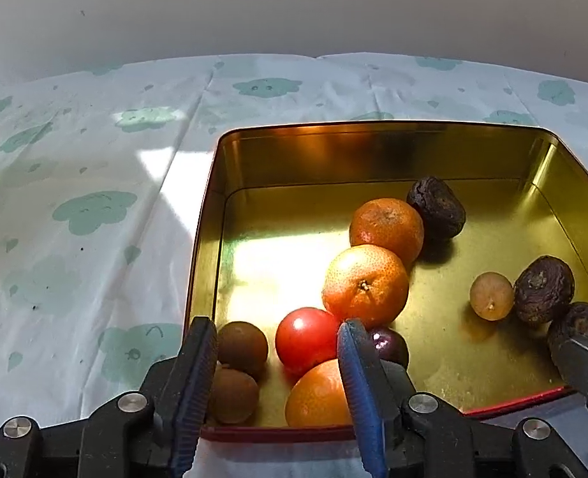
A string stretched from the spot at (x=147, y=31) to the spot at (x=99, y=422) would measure 62 cm.
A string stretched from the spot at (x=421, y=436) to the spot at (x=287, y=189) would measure 21 cm.
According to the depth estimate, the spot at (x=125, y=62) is 56 cm from the camera.
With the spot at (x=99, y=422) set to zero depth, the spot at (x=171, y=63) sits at 36 cm.
